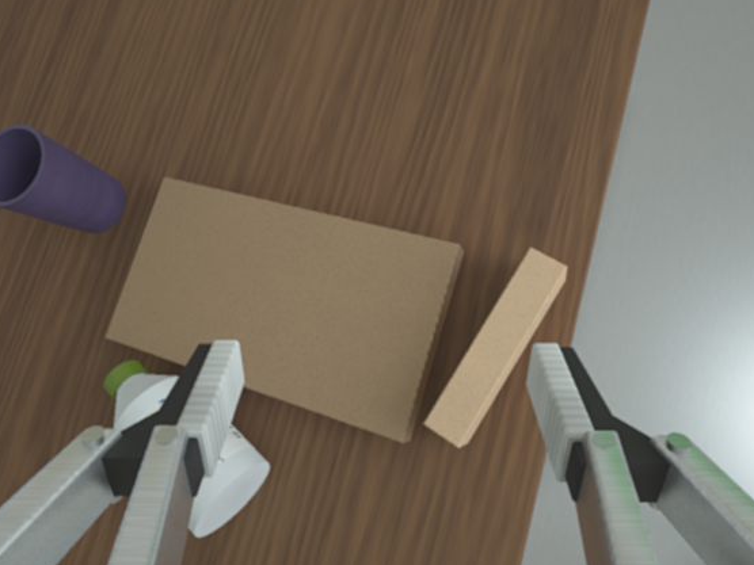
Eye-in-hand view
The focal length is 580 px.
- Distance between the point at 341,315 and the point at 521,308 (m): 0.130
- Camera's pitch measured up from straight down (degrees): 20
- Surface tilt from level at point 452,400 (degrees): 0
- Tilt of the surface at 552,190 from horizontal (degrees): 0
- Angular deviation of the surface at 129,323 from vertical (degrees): 90
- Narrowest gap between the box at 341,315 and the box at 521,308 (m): 0.014
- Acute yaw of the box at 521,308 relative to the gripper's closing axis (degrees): 58
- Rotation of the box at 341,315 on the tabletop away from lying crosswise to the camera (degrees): 17
